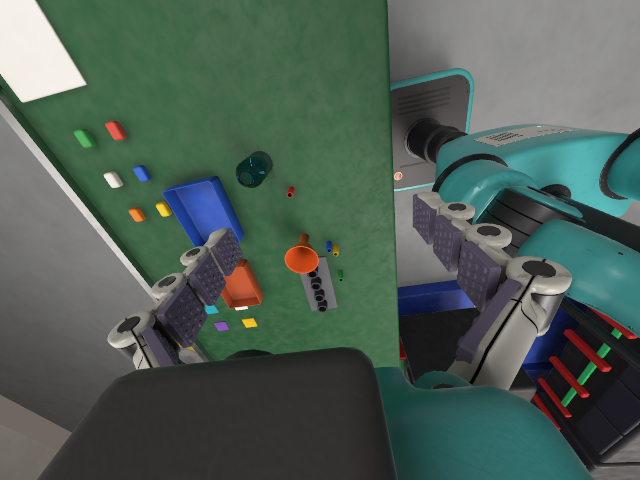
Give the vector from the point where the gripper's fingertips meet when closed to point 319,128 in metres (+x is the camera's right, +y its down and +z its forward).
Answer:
(-0.002, -0.299, 0.480)

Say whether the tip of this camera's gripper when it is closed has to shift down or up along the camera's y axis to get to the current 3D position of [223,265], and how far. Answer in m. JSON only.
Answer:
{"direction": "down", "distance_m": 0.024}

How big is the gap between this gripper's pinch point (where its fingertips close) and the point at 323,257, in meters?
0.701

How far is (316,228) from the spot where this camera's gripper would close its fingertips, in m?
0.647

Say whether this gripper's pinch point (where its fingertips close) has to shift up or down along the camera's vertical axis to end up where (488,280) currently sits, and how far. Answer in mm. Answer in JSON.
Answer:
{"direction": "down", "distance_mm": 23}

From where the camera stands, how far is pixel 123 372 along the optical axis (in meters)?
2.933

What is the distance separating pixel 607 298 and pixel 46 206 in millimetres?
2802

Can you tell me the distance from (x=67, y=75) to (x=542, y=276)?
37.69 inches

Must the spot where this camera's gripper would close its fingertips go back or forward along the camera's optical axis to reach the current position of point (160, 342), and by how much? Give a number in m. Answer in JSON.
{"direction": "back", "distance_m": 0.072}

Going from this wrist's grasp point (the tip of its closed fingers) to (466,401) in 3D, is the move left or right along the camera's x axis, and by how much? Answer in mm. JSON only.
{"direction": "right", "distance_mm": 22}

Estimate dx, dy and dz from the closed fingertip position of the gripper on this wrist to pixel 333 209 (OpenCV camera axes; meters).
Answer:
(0.044, -0.092, 0.607)

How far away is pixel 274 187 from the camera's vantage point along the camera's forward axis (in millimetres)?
720

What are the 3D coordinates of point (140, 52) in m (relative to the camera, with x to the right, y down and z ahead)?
(-0.433, -0.452, 0.549)

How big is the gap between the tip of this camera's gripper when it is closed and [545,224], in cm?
36.5

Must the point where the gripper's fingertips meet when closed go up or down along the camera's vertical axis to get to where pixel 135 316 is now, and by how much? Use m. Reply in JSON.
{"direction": "down", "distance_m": 0.039}

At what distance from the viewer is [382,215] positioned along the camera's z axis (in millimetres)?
764

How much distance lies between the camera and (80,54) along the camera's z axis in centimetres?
55.3

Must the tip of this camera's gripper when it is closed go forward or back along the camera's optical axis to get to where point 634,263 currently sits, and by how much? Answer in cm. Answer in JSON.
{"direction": "forward", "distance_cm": 9.7}

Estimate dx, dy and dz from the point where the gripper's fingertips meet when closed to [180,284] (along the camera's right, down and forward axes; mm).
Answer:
(-66, 30, -44)

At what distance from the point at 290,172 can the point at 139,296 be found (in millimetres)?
2354
